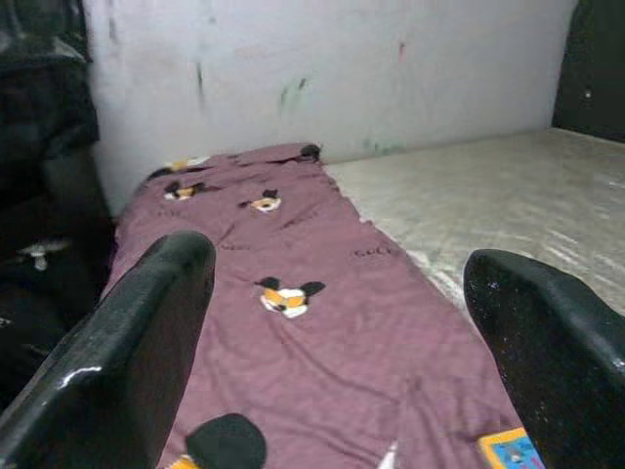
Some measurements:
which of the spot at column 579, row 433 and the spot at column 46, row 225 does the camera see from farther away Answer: spot at column 46, row 225
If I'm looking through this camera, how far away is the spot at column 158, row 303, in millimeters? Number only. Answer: 68
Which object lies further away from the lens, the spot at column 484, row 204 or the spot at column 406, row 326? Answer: spot at column 484, row 204
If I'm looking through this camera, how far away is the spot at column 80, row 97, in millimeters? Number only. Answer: 959
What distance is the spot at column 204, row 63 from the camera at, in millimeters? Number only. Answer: 1234
